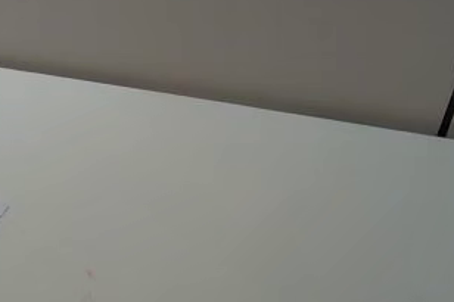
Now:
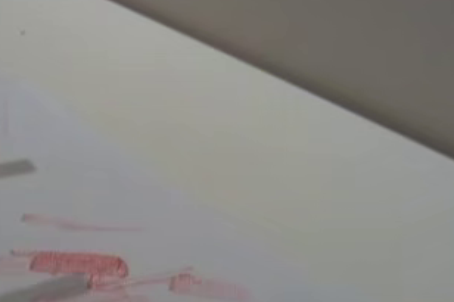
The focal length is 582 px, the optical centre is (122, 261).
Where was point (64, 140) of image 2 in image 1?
out of view
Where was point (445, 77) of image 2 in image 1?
[36, 11]
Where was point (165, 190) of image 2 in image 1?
out of view
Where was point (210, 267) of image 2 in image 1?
out of view
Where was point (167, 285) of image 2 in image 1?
out of view
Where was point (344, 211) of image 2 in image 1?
out of view
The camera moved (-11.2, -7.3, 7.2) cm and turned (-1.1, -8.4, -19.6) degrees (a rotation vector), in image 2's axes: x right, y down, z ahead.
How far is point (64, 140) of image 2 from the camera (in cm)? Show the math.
In image 1: out of view, so can't triangulate
Depth by eye ~ 30.4 cm
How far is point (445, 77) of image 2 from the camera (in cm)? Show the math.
In image 1: (36, 11)
Lens distortion: too large to triangulate
Depth by eye ~ 30.2 cm
